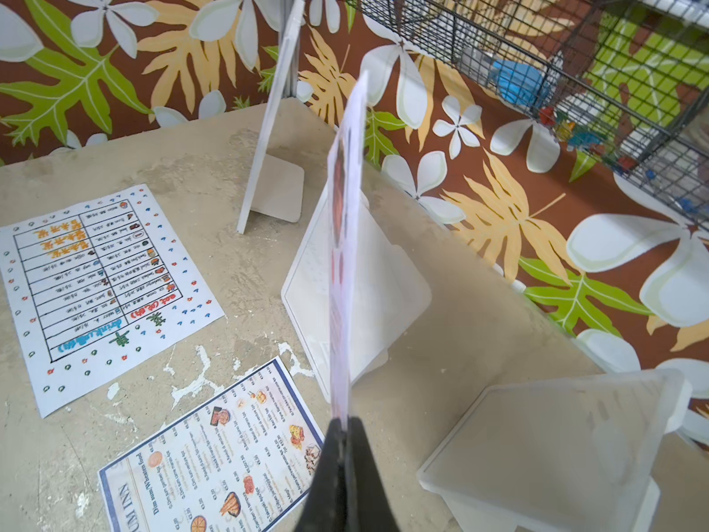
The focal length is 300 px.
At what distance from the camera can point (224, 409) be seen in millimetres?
354

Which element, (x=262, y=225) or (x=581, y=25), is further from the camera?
(x=262, y=225)

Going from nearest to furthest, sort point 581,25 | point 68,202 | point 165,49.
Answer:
point 581,25, point 68,202, point 165,49

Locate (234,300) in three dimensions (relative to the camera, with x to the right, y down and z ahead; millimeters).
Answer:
(-178, 48, 435)

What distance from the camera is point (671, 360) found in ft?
1.529

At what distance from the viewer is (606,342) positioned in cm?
52.1

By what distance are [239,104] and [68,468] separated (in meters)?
0.760

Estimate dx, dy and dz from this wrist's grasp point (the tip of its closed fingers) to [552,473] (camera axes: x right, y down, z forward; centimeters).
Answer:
(16.2, 10.5, 15.2)

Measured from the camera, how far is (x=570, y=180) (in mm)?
460

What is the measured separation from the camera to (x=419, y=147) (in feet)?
2.044

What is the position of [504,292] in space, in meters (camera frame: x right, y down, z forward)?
(0.273, 0.046, 0.557)

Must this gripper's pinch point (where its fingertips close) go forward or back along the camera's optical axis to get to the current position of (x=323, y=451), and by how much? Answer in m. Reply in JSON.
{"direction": "back", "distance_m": 0.017}

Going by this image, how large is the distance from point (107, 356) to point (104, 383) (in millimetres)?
31

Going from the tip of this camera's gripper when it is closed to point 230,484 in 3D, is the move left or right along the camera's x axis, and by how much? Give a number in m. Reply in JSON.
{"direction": "left", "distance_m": 0.131}

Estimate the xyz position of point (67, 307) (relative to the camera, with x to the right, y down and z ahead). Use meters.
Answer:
(-0.380, 0.051, 0.377)

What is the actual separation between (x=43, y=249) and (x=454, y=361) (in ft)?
2.050

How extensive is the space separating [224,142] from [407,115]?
1.276 feet

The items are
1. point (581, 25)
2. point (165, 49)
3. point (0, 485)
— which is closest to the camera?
point (0, 485)

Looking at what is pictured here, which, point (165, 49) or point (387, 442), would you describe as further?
point (165, 49)

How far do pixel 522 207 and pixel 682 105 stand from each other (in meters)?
0.208

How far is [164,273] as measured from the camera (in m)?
0.435

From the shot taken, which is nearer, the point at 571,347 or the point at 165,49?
the point at 571,347

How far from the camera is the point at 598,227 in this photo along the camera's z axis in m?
0.461

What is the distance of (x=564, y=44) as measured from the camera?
397 millimetres

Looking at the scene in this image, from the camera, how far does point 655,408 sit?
241 mm

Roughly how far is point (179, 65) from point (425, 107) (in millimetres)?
525

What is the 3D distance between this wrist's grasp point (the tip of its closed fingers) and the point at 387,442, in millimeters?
322
